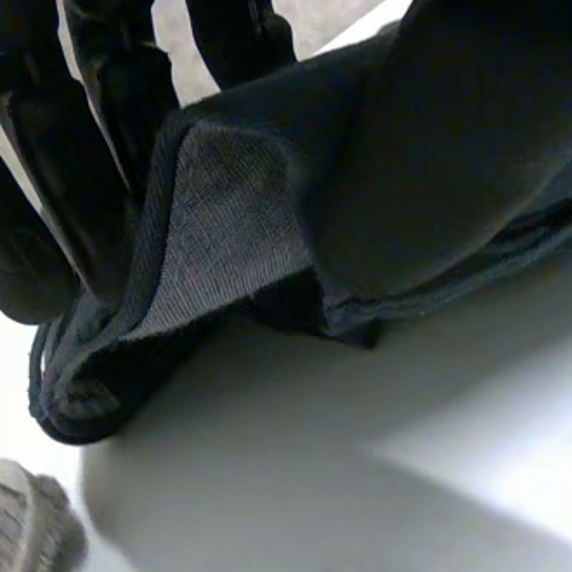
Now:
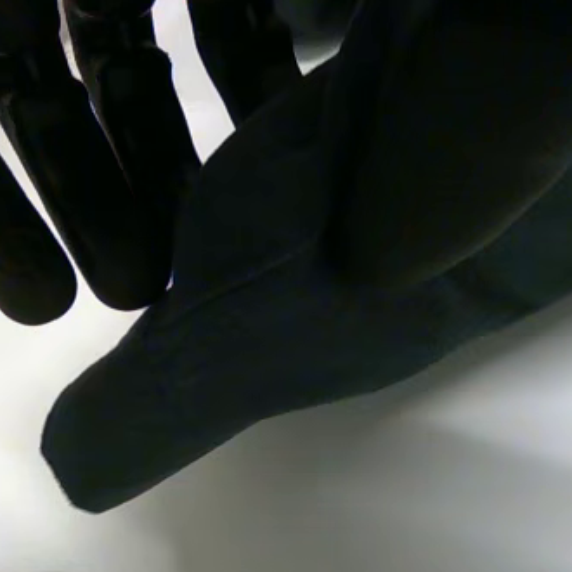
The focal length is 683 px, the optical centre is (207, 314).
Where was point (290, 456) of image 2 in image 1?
[256, 426]
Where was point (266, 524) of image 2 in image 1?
[219, 471]
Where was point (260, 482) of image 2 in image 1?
[228, 442]
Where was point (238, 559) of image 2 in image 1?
[189, 492]
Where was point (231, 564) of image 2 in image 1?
[183, 495]
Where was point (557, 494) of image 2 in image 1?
[433, 472]
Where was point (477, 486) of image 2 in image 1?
[378, 459]
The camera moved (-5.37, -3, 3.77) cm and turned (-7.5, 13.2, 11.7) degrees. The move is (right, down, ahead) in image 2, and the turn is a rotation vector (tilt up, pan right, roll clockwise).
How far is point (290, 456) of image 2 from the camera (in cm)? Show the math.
Same point in image 1: (256, 426)
Lens distortion: small
Corrected for the turn = (256, 426) rotated by (7.5, -13.2, -11.7) degrees = (112, 340)
Shift in x = 112 − 290 = -178 px
Pixels from centre = 112 − 207 = -95 px
Depth = (focal length × move right − pixels from centre × move ahead) / shift = (683 × (-5.37) − (-95) × 3.77) / (-178) = (-3667.71 − (-358.15)) / (-178) = -3309.56 / (-178) = 18.6 cm
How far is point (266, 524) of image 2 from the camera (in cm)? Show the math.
Same point in image 1: (219, 471)
Lens distortion: small
Corrected for the turn = (219, 471) rotated by (7.5, -13.2, -11.7) degrees = (85, 392)
Shift in x = 85 − 266 = -181 px
Pixels from centre = 85 − 207 = -122 px
Depth = (focal length × move right − pixels from centre × move ahead) / shift = (683 × (-5.37) − (-122) × 3.77) / (-181) = (-3667.71 − (-459.94)) / (-181) = -3207.77 / (-181) = 17.7 cm
